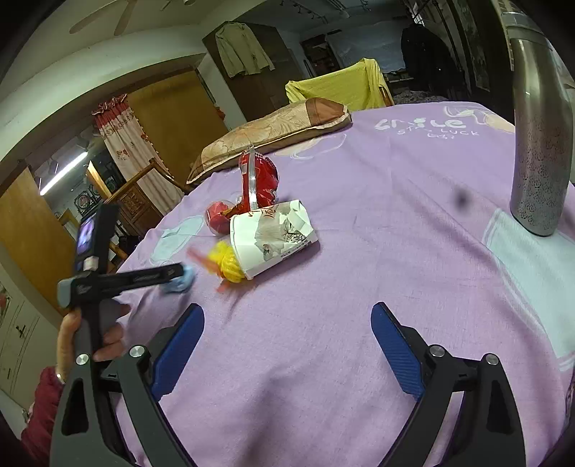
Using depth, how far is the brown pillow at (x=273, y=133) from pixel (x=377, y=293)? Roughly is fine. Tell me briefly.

Best guess: 0.60 m.

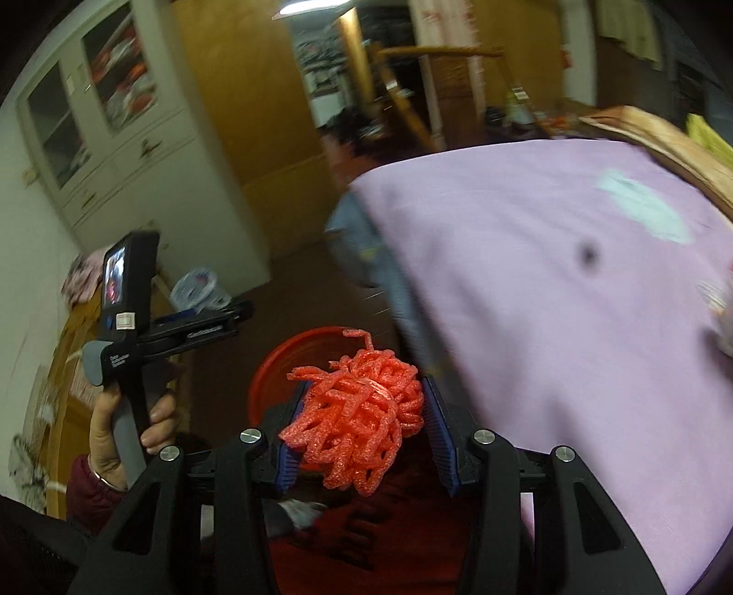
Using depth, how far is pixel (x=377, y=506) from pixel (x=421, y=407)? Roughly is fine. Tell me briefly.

Best guess: 0.22 m.

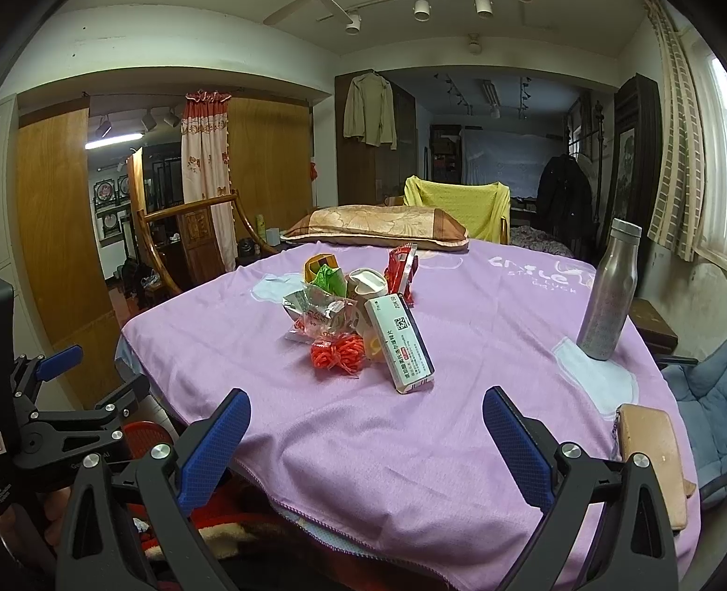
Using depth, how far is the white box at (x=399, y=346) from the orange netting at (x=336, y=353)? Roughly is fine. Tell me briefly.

Best guess: 0.08 m.

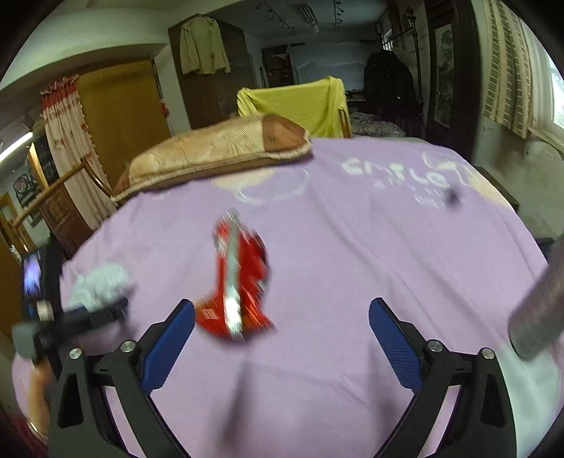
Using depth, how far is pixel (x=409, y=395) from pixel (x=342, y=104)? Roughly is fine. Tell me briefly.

Best guess: 1.17 m.

